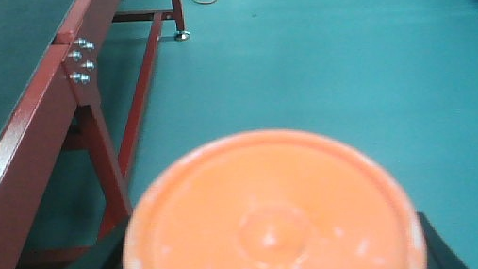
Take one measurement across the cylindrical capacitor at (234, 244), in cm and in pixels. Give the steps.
Physical span ≈ 5.5 cm
Edge pixels: (124, 244), (424, 244)
Apparent span = 424 - 124 = 300 px
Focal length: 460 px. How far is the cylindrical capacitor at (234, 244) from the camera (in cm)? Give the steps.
Depth = focal length * physical span / apparent span = 460 * 5.5 / 300 = 8.4 cm
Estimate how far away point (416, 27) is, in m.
2.277
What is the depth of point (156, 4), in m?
2.492
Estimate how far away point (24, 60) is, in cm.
74.0
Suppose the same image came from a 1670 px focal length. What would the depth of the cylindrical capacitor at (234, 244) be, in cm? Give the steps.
Depth = focal length * physical span / apparent span = 1670 * 5.5 / 300 = 30.6 cm
